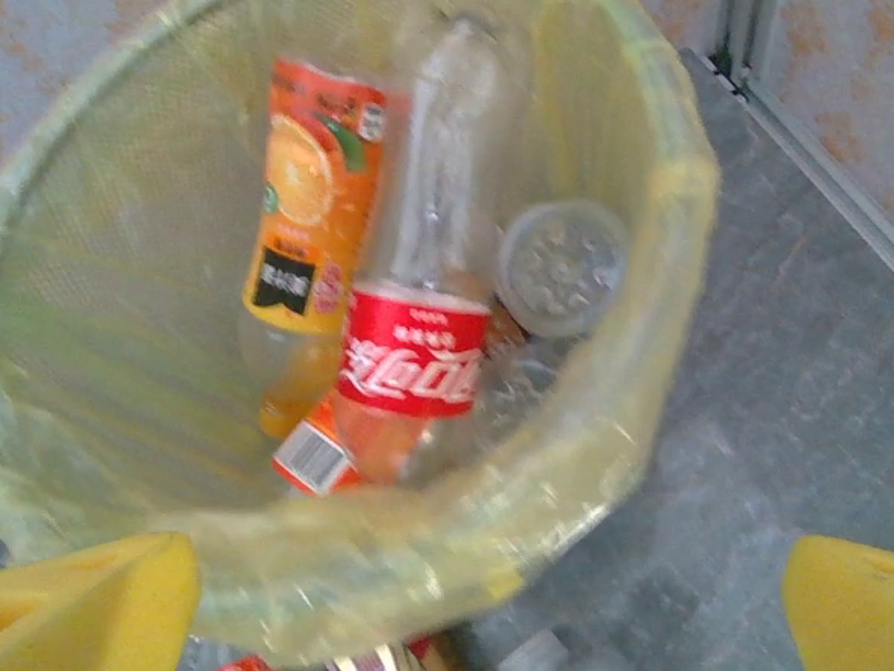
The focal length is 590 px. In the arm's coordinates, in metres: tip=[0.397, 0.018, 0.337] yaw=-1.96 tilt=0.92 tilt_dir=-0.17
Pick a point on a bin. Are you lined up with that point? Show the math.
Bin: at (129, 194)
Where the gripper would land if it went straight down: (628, 599)
Error right in the picture ≈ -0.194 m
Error up in the picture ≈ 0.168 m
Picture right, in the arm's axes = (cos(yaw), sin(yaw)) = (cos(-1.96), sin(-1.96)) = (-0.379, -0.925)
Picture up, in the arm's axes = (-sin(yaw), cos(yaw)) = (0.925, -0.379)
Move = error right · picture right + error up · picture up = -0.194 · (-0.379, -0.925) + 0.168 · (0.925, -0.379) = (0.229, 0.116) m
Goal = tip + move = (0.397, 0.018) + (0.229, 0.116) = (0.626, 0.134) m
Length of the move = √(0.229² + 0.116²) = 0.257 m
Lined up (within 0.02 m)? 0.257 ≥ 0.02, so no
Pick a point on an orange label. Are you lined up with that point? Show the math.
Orange label: at (323, 154)
Where the gripper would land if it went straight down: (628, 599)
Error right in the picture ≈ -0.099 m
Error up in the picture ≈ 0.176 m
Picture right, in the arm's axes = (cos(yaw), sin(yaw)) = (cos(-1.96), sin(-1.96)) = (-0.379, -0.925)
Picture up, in the arm's axes = (-sin(yaw), cos(yaw)) = (0.925, -0.379)
Move = error right · picture right + error up · picture up = -0.099 · (-0.379, -0.925) + 0.176 · (0.925, -0.379) = (0.200, 0.025) m
Goal = tip + move = (0.397, 0.018) + (0.200, 0.025) = (0.597, 0.043) m
Length of the move = √(0.200² + 0.025²) = 0.202 m
Lined up (within 0.02 m)? 0.202 ≥ 0.02, so no
